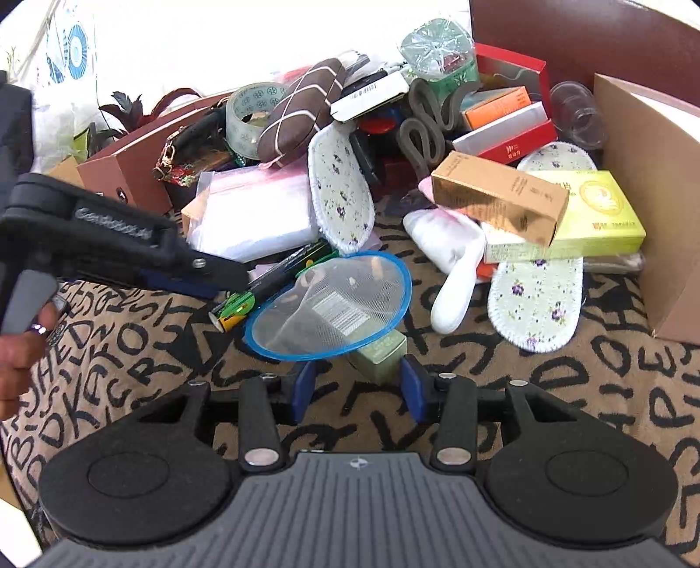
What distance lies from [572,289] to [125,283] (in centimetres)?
24.1

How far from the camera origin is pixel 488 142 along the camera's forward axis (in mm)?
238

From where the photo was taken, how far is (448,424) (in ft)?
0.22

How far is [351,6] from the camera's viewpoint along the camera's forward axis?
0.35 m

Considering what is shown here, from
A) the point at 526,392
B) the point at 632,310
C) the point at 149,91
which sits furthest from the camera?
the point at 149,91

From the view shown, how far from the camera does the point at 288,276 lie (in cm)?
21.2

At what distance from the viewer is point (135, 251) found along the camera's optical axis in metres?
0.11

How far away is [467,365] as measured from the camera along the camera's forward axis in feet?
0.55

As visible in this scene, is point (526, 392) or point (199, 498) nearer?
point (199, 498)

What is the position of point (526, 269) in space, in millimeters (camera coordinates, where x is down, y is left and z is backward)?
(-9, -104, -185)

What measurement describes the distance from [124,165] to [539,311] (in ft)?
1.45

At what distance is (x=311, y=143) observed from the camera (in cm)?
21.7

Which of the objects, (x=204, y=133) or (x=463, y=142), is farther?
(x=204, y=133)

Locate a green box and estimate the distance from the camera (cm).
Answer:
(381, 354), 14.0 cm

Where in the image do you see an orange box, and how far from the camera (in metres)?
[499, 107], 0.236 metres

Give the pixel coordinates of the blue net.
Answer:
(333,302)

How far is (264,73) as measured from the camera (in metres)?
0.47

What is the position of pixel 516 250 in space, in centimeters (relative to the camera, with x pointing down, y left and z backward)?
(-2.0, -9.7, -18.3)

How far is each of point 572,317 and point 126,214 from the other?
0.23 m

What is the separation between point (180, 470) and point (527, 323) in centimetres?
17.5
